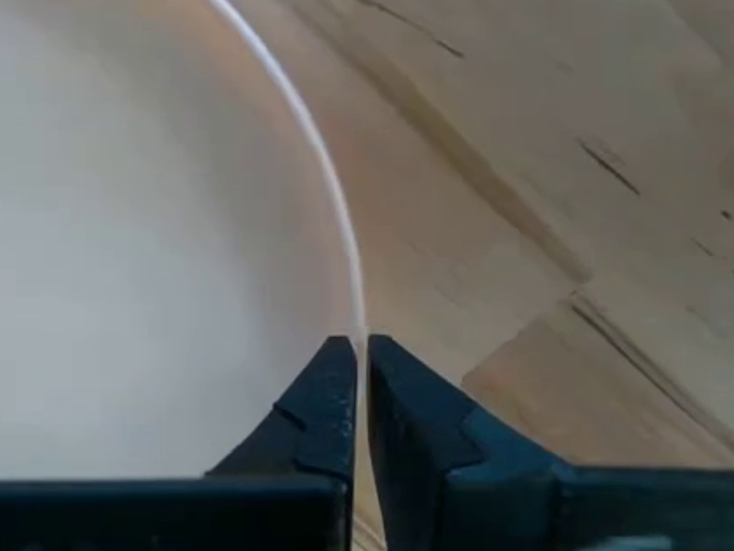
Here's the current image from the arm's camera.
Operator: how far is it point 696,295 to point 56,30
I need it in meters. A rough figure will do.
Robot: 0.16 meters
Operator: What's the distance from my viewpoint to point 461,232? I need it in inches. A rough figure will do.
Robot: 5 inches
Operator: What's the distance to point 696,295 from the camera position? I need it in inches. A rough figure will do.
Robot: 5 inches
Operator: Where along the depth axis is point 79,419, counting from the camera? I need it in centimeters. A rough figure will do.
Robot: 15 centimeters
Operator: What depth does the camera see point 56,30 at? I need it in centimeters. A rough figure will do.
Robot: 12 centimeters
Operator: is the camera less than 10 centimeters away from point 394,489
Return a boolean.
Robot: True
